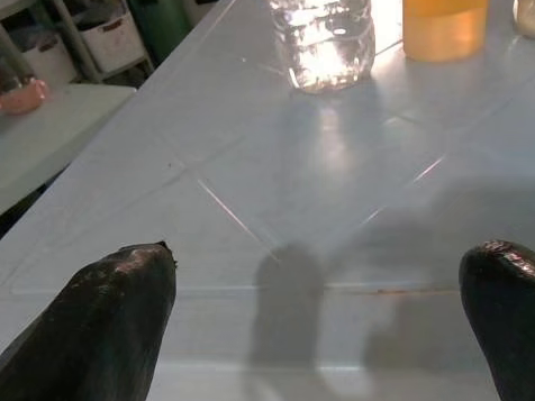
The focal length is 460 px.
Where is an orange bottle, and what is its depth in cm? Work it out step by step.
Position in the image: (443, 2)
Opposite edges: (404, 16), (486, 16)
Size in the image = 486 - 404 = 82 px
Actual size ≈ 5.1 cm
Depth = focal length * actual size / size in the image = 460 * 5.1 / 82 = 28.6 cm
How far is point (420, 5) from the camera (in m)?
0.282
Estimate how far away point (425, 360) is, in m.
0.143
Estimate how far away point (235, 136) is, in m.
0.281
